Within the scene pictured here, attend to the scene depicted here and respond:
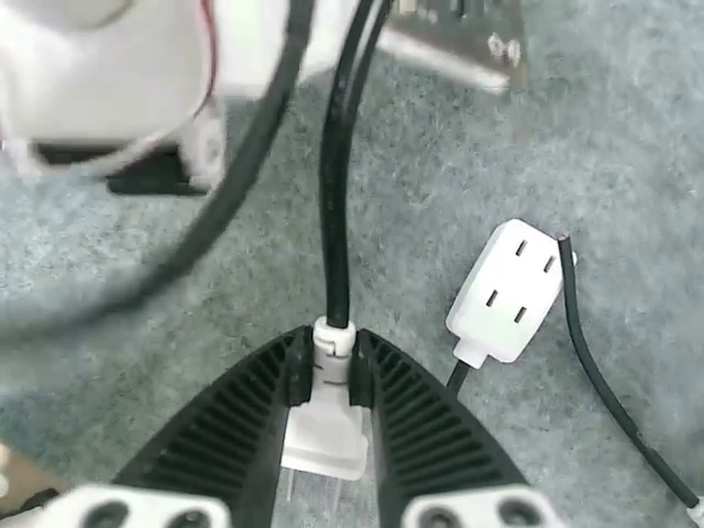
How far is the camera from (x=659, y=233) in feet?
0.66

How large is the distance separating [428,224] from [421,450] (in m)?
0.12

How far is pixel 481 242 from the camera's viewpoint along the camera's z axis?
203 millimetres

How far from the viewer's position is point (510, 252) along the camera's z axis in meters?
0.18

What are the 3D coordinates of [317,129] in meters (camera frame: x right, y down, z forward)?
(-0.019, -0.056, 0.206)

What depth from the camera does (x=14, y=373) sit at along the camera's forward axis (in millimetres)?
205

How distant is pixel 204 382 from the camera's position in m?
0.21

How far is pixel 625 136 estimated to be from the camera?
0.20m

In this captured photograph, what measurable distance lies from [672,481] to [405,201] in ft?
0.52

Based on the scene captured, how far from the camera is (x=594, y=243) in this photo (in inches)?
7.97

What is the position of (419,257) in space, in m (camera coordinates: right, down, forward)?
(0.023, -0.003, 0.204)

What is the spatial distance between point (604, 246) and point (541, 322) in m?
0.04

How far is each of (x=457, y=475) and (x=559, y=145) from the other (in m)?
0.16

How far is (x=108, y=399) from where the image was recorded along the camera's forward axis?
20.6 centimetres

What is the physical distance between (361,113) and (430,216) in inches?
2.02

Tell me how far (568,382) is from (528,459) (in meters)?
0.04

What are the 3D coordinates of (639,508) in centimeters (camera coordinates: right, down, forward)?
(11.2, 9.9, 20.1)

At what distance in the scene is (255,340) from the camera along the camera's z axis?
20.6cm
